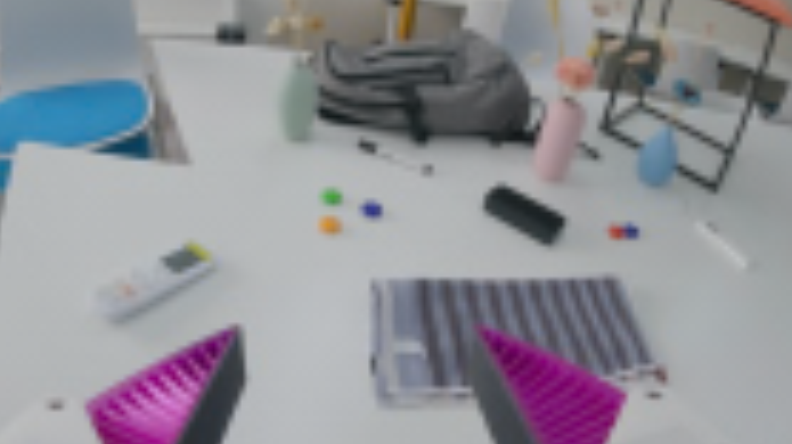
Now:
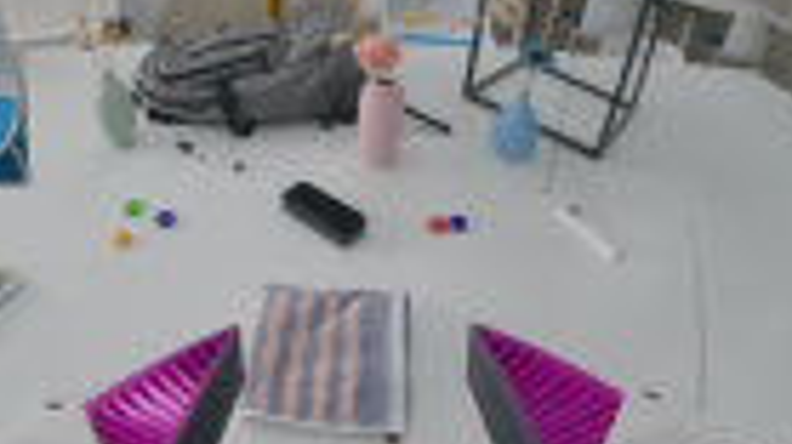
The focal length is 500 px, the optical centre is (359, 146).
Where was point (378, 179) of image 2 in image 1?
[556, 191]
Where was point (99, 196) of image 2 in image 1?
[286, 183]
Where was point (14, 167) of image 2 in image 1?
[147, 150]
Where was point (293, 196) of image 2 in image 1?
[494, 198]
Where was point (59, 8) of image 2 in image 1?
[172, 7]
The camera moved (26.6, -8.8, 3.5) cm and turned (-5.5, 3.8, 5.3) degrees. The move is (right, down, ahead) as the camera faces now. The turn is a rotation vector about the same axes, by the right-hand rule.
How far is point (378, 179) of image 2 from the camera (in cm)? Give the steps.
Same point in image 1: (556, 191)
Lens distortion: too large to triangulate
Estimated depth ≈ 84.5 cm
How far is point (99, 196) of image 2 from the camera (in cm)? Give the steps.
Same point in image 1: (286, 183)
Lens distortion: too large to triangulate
Estimated depth ≈ 74.4 cm
